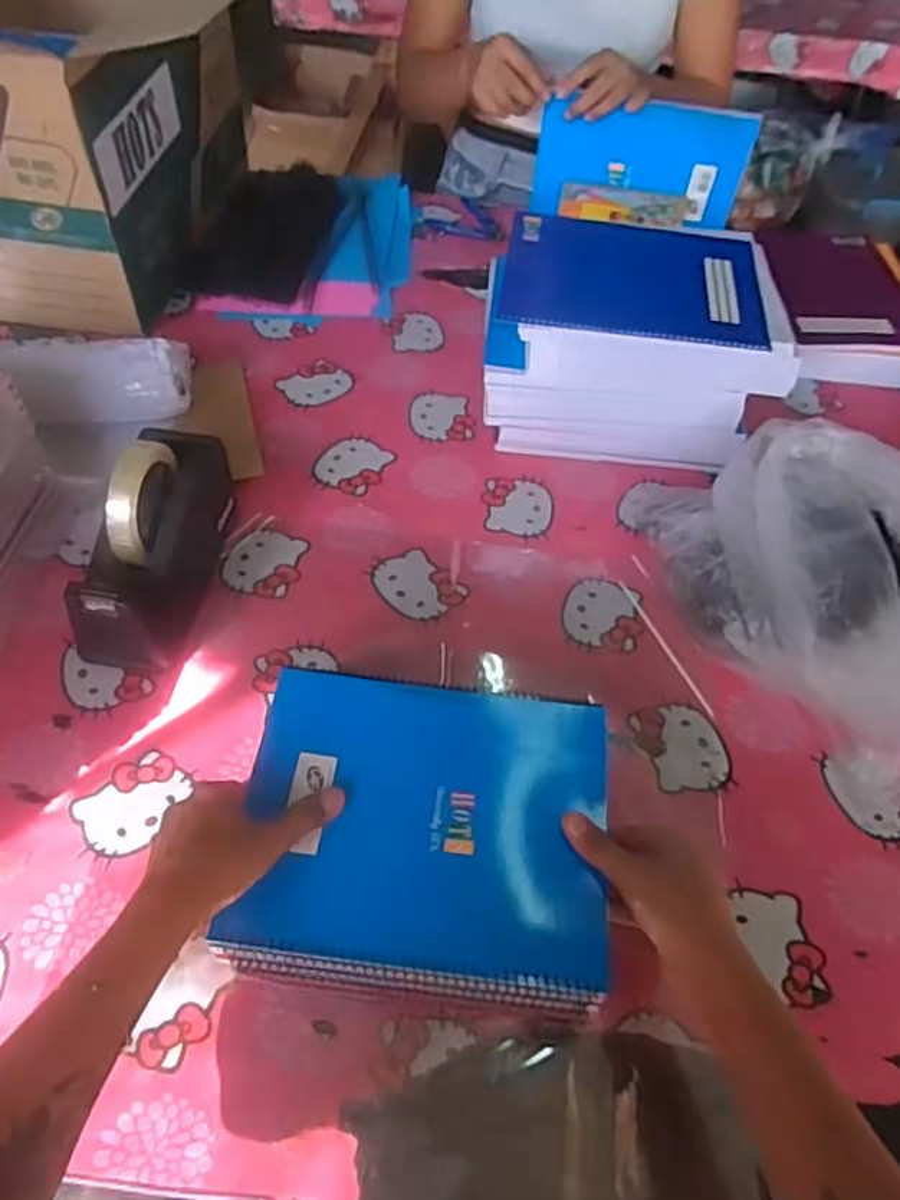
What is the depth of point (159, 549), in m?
0.64
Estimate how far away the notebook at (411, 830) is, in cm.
55.2
